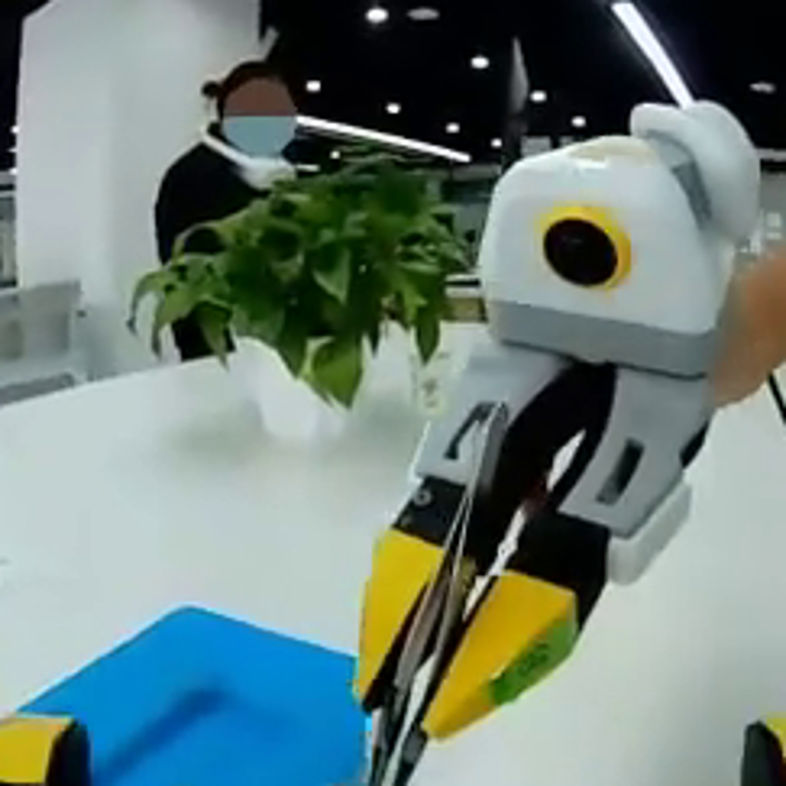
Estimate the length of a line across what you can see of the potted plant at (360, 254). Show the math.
True size ≈ 32.5 cm
Edges: (231, 358), (438, 192)
Apparent size = √((438 − 231)² + (358 − 192)²) = 265 px
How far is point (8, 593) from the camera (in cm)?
43.5
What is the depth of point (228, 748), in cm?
30.4
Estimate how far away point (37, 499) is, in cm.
61.9
